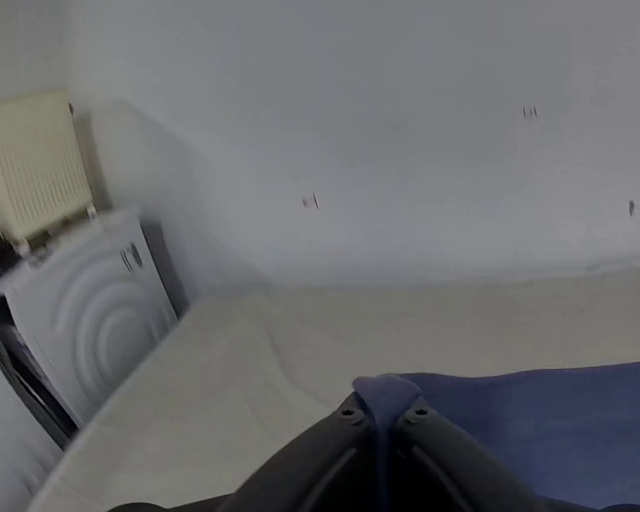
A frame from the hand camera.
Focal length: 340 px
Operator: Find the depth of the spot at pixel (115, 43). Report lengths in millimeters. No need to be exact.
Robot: 983
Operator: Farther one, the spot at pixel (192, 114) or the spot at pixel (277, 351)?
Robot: spot at pixel (192, 114)
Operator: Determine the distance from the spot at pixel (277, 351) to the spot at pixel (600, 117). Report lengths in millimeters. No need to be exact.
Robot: 1038
